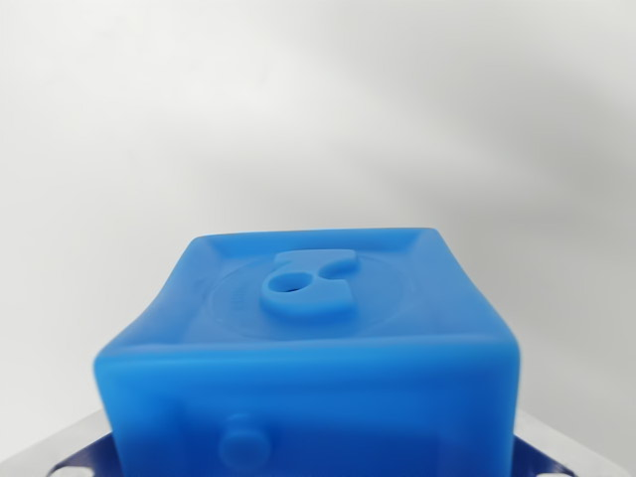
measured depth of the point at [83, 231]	25.7cm
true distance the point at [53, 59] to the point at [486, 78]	20.1cm
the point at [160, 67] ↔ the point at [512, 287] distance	20.7cm
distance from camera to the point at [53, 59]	23.4cm
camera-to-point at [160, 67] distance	23.5cm
